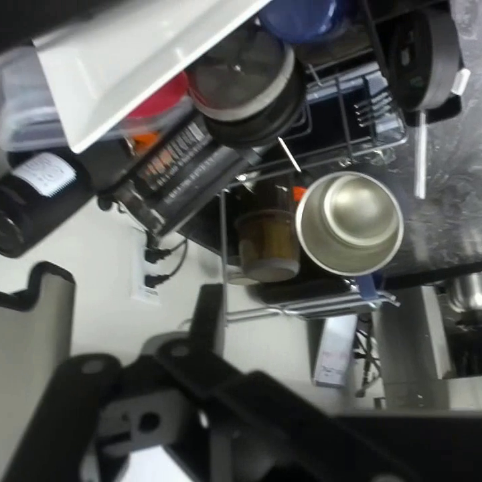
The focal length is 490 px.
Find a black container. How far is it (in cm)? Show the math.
Pixel: (18, 209)
Edge pixels: (11, 172), (53, 230)
Apparent size = √((53 − 11)² + (230 − 172)²) = 72 px
Real size ≈ 7.4 cm
Depth = focal length × real size / apparent size = 490 × 7.4 / 72 = 50.4 cm
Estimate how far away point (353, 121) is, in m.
0.58
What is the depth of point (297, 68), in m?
0.39
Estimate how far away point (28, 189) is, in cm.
52.4
